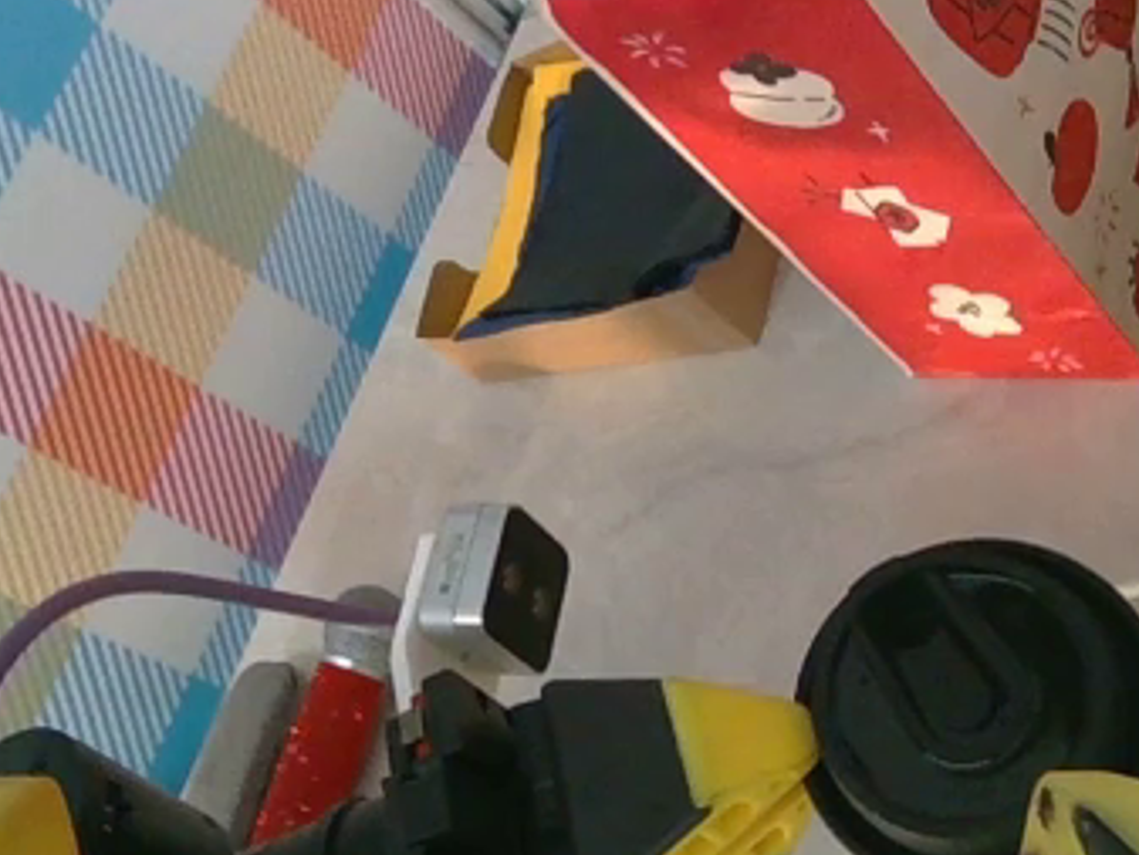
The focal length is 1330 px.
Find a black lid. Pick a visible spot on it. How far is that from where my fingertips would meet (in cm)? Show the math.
Where the fingertips would meet: at (546, 843), depth ≈ 9.3 cm
Black lid: at (981, 667), depth ≈ 30.8 cm
Ahead = object depth - fingertip depth = 30.8 - 9.3 = 21.5 cm
Right of the fingertips ≈ 10.5 cm
Down from the fingertips ≈ 4.0 cm
Total distance = √(ahead² + right² + down²) = √(21.5² + 10.5² + 4.0²) = 24.3 cm
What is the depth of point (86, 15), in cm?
85.4
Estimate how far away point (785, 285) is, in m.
0.673
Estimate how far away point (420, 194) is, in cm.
103.4
